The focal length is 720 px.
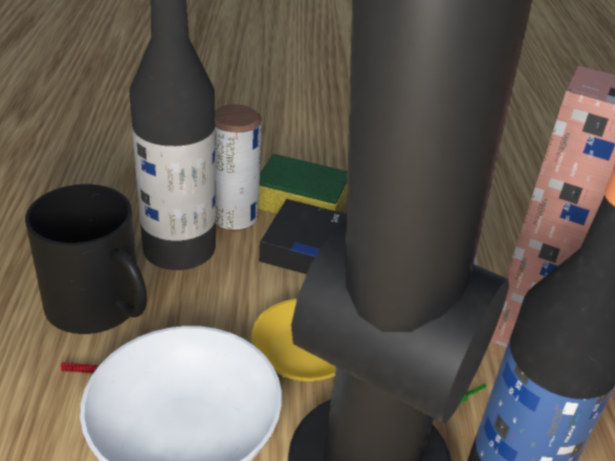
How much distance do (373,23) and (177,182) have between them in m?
0.43

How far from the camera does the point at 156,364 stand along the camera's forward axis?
632 mm

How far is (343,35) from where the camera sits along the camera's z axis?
1247mm

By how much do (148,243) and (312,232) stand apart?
169mm

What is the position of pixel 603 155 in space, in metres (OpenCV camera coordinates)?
(0.229, -0.058, 0.547)

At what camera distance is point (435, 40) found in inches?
10.65

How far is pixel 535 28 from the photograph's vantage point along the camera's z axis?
4.411ft

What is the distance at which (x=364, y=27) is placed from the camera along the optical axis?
28.9 centimetres

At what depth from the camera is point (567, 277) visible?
442mm

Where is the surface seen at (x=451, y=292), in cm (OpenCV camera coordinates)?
(7.8, 3.4, 39.2)

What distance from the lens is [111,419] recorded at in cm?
59.0

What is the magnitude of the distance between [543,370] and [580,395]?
0.097ft

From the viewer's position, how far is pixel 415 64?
0.28m

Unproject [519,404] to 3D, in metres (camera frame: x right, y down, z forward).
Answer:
(0.145, 0.119, 0.490)

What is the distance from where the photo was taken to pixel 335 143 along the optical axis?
96.8 centimetres
